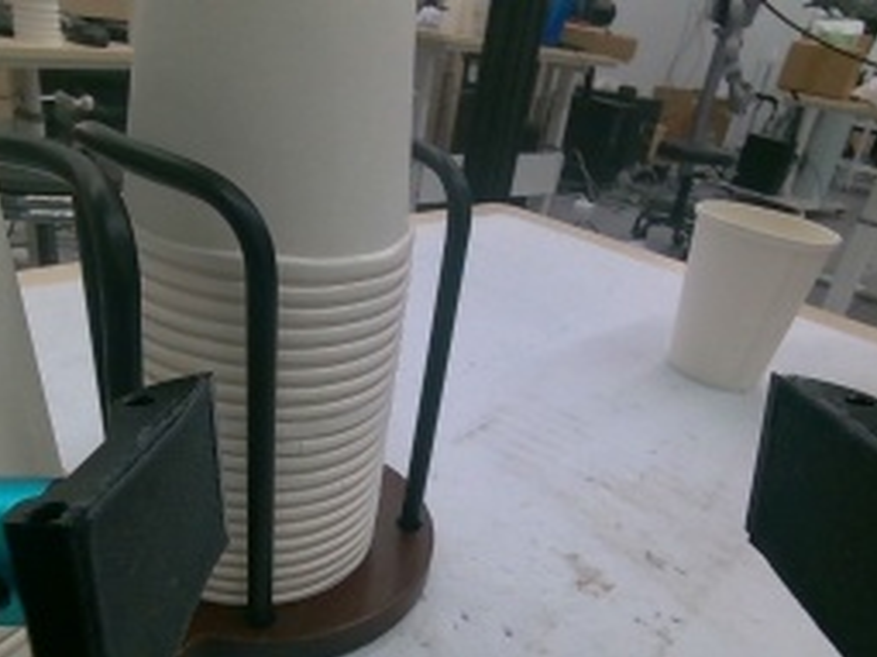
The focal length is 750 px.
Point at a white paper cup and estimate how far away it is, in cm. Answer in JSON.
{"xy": [758, 249], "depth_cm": 37.8}
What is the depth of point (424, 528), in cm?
25.4
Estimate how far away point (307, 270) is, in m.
0.165
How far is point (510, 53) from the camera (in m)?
1.377
